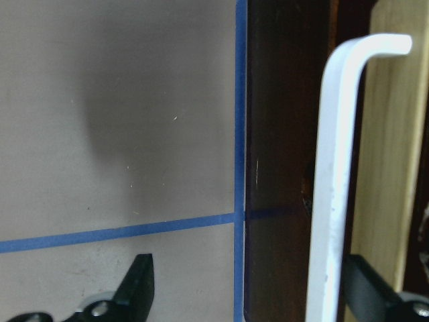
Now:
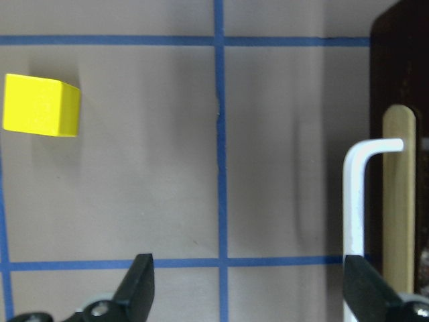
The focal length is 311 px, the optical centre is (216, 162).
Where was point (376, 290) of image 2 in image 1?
on the gripper
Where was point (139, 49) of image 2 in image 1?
out of view
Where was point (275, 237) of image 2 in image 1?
[25, 210]
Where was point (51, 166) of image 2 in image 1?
out of view
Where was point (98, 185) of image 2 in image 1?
out of view
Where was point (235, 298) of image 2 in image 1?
out of view
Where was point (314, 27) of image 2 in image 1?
out of view
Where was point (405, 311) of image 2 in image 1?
on the gripper
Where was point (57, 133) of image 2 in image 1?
out of view
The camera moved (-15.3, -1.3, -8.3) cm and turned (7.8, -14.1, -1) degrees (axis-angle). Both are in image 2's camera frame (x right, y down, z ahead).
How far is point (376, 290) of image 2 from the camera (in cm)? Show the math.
In image 1: it moves with the camera, so can't triangulate
Depth by eye ≈ 11.4 cm
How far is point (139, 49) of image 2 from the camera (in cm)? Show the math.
In image 1: out of view, so can't triangulate
Depth by eye ≈ 32.4 cm
